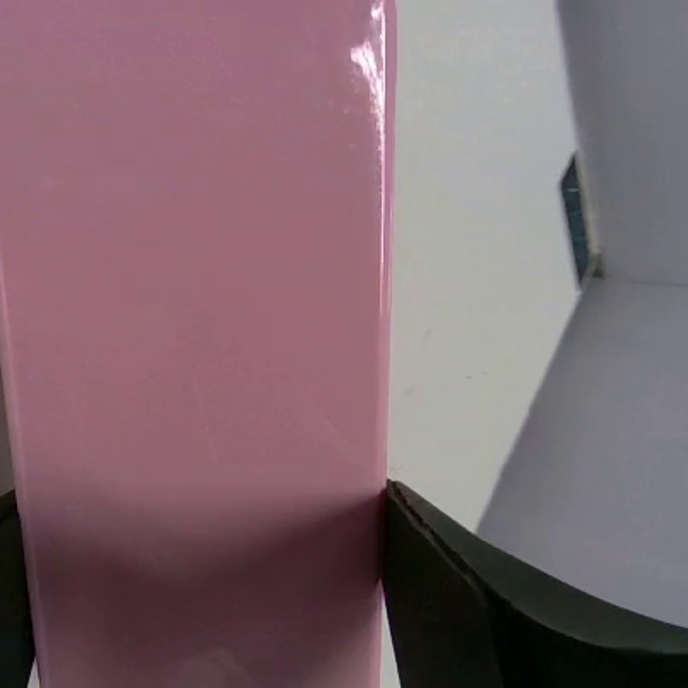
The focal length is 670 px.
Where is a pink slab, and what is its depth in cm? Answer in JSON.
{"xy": [187, 153], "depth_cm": 10.5}
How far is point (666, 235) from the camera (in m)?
0.520
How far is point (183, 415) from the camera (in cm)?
11.7
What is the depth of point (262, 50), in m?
0.103
